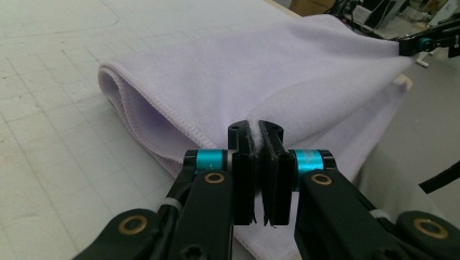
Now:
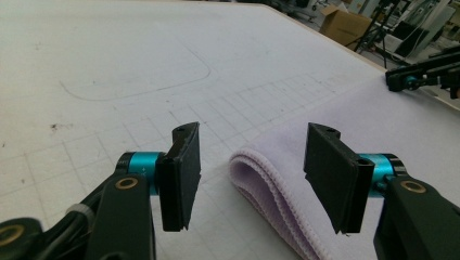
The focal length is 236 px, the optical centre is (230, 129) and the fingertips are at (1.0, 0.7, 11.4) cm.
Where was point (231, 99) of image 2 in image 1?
[132, 42]
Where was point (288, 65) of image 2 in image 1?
[207, 18]
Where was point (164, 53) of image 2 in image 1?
[72, 3]
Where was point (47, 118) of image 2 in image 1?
out of view
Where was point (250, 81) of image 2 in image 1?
[159, 30]
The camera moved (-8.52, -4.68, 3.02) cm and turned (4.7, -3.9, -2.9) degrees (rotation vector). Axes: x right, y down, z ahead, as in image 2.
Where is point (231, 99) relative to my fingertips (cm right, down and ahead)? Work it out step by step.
Same point in image 1: (132, 42)
Lens distortion: small
Without the rotation = (132, 42) rotated by (-4.7, 3.9, 2.9) degrees = (156, 61)
Disparity in x = 156 − 231 = -75 px
Pixels from centre = 156 − 230 = -74 px
Depth = (focal length × move right − pixels from centre × move ahead) ÷ disparity = (236 × (-8.52) − (-74) × 3.02) ÷ (-75) = (-2010.72 − (-223.48)) ÷ (-75) = -1787.24 ÷ (-75) = 23.8 cm
Right of the camera = (x − centre x) × depth ÷ focal length = (231 − 230) × 23.8 ÷ 236 = 0.1 cm
Down from the camera = (y − centre y) × depth ÷ focal length = (99 − 129) × 23.8 ÷ 236 = -3.0 cm
Offset = (right, down, depth) − fingertips = (0.1, -3.0, 23.8) − (1.0, 0.7, 11.4) = (-0.9, -3.7, 12.4) cm
If I closed now, would that point be between the fingertips? no
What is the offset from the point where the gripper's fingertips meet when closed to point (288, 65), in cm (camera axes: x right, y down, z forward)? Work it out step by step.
Same point in image 1: (207, 18)
Lens distortion: small
Without the rotation = (207, 18) rotated by (-4.7, 3.9, 2.9) degrees = (229, 41)
Disparity in x = 229 − 288 = -59 px
Pixels from centre = 229 − 230 = -1 px
Depth = (focal length × move right − pixels from centre × move ahead) ÷ disparity = (236 × (-8.52) − (-1) × 3.02) ÷ (-59) = (-2010.72 − (-3.02)) ÷ (-59) = -2007.7 ÷ (-59) = 34.0 cm
Right of the camera = (x − centre x) × depth ÷ focal length = (288 − 230) × 34.0 ÷ 236 = 8.4 cm
Down from the camera = (y − centre y) × depth ÷ focal length = (65 − 129) × 34.0 ÷ 236 = -9.2 cm
Offset = (right, down, depth) − fingertips = (8.4, -9.2, 34.0) − (1.0, 0.7, 11.4) = (7.4, -9.9, 22.6) cm
If I closed now, would that point be between the fingertips? no
